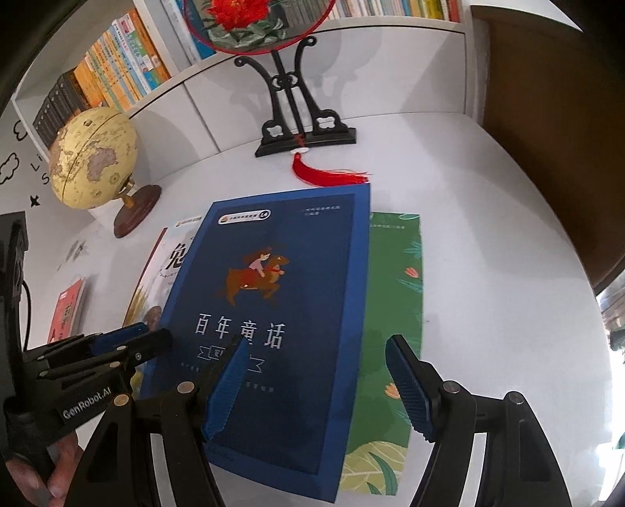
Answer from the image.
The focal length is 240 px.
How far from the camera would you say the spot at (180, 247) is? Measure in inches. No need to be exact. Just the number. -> 9
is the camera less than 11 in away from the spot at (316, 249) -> yes
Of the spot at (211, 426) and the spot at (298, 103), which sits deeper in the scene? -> spot at (298, 103)
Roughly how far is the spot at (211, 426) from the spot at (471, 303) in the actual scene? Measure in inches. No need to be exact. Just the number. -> 7
